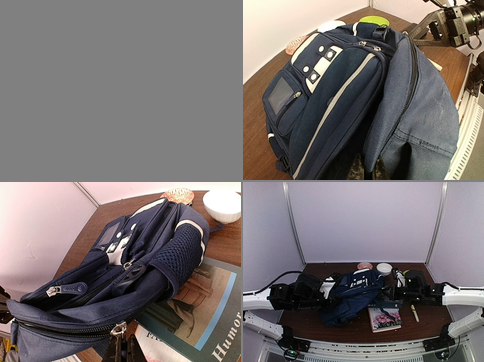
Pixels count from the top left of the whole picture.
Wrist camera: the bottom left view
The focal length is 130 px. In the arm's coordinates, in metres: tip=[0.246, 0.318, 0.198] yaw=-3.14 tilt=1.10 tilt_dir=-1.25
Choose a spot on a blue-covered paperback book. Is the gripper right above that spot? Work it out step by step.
Blue-covered paperback book: pixel (196, 305)
Going straight down, the gripper lands at: (161, 340)
Gap right in the image ≈ 0.060 m
Gap up in the image ≈ 0.043 m
Image right, in the arm's axes = (cos(yaw), sin(yaw)) = (cos(-3.14), sin(-3.14)) = (-1.000, -0.002)
Image up, in the arm's axes = (-sin(yaw), cos(yaw)) = (0.002, -1.000)
Move = gap right · image right + gap up · image up = 0.060 · (-1.000, -0.002) + 0.043 · (0.002, -1.000) = (-0.060, -0.043) m
Target = tip + move = (0.246, 0.318) + (-0.060, -0.043) = (0.186, 0.275) m
Distance to move = √((-0.060)² + (-0.043)²) = 0.074 m
Lined up (within 0.02 m)? 0.074 ≥ 0.02, so no
